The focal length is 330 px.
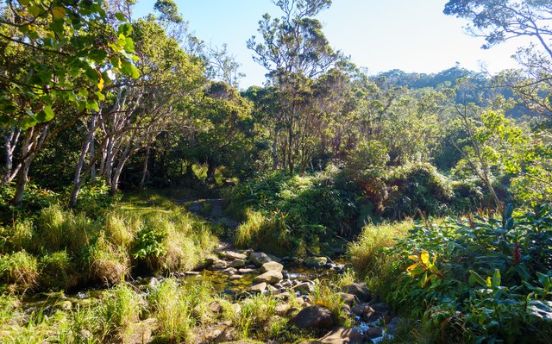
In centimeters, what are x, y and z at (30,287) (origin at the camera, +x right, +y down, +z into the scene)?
(-448, 211, 595)

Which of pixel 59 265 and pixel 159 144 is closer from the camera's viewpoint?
pixel 59 265

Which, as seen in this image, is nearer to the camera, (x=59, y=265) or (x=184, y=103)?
(x=59, y=265)

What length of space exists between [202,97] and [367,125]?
31.2ft

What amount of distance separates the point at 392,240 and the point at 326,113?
414 inches

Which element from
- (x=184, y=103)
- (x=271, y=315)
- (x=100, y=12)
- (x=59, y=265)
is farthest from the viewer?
(x=184, y=103)

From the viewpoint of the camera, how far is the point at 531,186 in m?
6.44

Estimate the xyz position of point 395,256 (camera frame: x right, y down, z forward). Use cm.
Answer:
(216, 153, 589)

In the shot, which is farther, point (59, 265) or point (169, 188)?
point (169, 188)

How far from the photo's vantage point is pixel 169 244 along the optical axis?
7.69 metres

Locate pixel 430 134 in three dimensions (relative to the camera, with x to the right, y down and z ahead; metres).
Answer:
(9.59, -2.35, 20.20)

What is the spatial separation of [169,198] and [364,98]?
41.9 feet

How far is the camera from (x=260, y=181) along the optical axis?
1429 centimetres

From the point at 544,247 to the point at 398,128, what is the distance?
15.0m

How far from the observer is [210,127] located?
1633 centimetres

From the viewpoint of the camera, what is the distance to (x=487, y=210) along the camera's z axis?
5.88 metres

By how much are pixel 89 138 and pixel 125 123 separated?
232 centimetres

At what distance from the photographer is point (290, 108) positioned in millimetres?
16250

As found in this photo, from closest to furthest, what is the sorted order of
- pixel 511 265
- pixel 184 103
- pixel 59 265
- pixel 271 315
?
pixel 511 265, pixel 271 315, pixel 59 265, pixel 184 103

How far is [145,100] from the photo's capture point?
37.9 feet

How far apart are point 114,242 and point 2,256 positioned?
6.24ft

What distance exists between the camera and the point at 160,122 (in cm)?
1325

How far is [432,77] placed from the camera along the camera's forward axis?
179 feet
